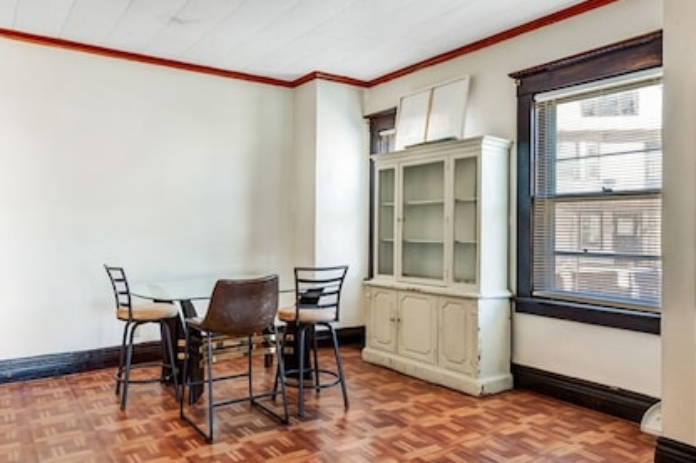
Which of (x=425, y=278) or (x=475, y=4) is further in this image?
(x=425, y=278)

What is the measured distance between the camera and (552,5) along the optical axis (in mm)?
3667

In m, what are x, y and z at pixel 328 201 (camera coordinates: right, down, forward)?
(-0.20, -0.29, 5.19)

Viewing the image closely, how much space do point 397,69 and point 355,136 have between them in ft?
2.50

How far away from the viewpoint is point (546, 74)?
3893 millimetres

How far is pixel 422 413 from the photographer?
3.44 metres

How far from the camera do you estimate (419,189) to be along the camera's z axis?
180 inches

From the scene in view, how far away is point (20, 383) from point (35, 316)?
505 mm

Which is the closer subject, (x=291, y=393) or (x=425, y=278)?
(x=291, y=393)

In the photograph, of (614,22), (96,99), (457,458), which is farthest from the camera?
(96,99)

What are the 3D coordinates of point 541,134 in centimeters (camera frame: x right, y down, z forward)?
(138, -70, 400)

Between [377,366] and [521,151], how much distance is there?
2086 millimetres

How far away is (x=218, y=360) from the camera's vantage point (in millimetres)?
4619

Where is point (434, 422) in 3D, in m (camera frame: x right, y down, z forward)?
(0.51, 1.17, 3.31)

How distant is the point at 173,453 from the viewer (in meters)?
2.66

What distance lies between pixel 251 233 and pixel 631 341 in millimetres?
3219

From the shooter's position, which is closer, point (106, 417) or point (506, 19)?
point (106, 417)

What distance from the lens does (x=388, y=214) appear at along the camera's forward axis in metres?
4.87

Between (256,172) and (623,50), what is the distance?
10.2 ft

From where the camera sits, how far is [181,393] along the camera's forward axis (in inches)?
126

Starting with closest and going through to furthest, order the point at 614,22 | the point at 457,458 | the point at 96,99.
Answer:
1. the point at 457,458
2. the point at 614,22
3. the point at 96,99

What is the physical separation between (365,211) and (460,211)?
4.80 feet

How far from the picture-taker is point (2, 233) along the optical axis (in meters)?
3.75
